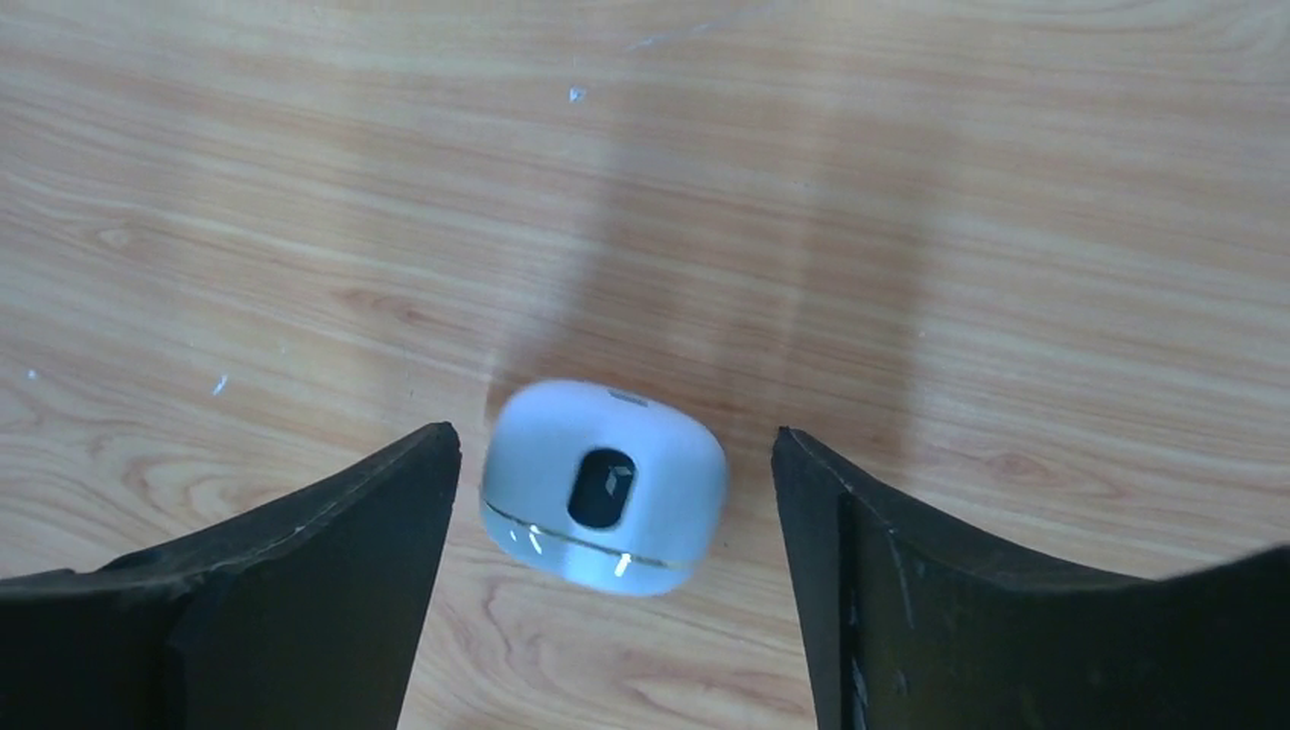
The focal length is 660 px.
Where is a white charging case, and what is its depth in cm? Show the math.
Location: (603, 495)
Opposite edges: (489, 453), (717, 523)
Apparent span = √((717 − 489)² + (523 − 453)²) = 239 px
Physical span ≈ 5.2 cm
Depth = focal length × physical span / apparent span = 660 × 5.2 / 239 = 14.4 cm
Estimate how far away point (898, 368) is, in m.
0.143
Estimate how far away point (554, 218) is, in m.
0.150
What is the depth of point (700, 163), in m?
0.141
